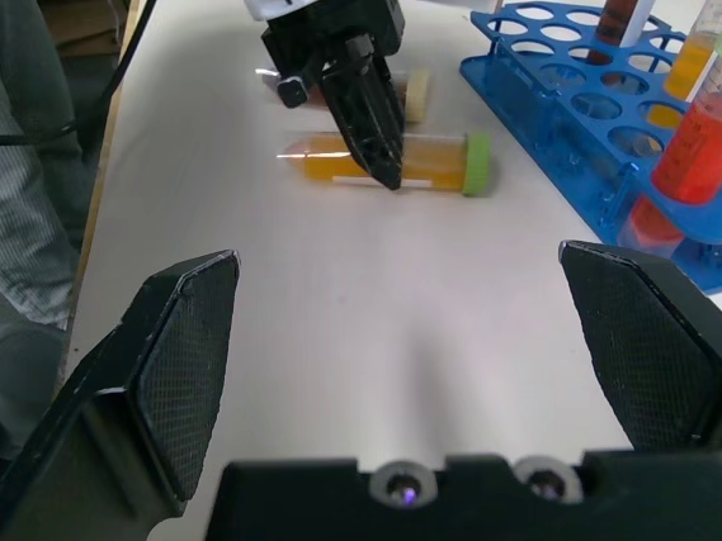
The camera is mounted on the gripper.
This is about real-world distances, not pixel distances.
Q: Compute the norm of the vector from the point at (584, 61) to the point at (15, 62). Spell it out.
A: seven hundred seventy-three millimetres
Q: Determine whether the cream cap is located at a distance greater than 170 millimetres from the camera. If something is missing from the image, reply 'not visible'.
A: yes
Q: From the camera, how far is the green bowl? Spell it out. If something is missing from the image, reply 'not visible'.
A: not visible
